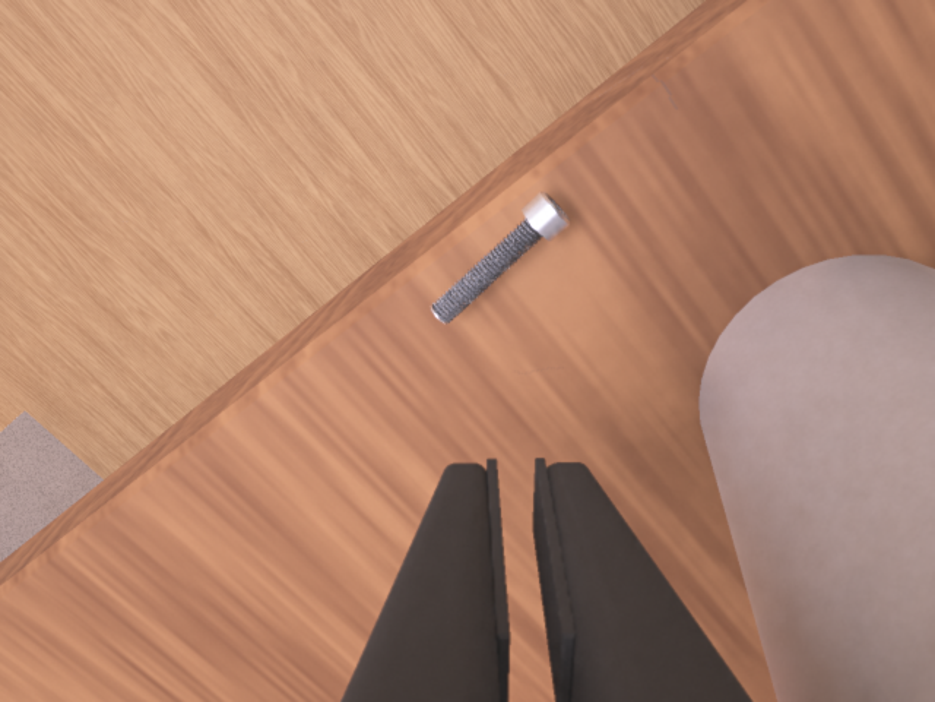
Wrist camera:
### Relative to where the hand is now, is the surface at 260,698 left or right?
Left, I think.

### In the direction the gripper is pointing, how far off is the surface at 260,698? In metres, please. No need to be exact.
0.05 metres in the pointing direction.

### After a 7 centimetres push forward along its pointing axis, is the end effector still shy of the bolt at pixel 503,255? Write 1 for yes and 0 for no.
0

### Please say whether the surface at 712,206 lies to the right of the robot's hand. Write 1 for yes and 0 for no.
1

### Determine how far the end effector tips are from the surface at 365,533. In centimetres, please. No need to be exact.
That's about 7 centimetres.

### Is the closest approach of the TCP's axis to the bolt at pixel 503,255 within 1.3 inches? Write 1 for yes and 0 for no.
1

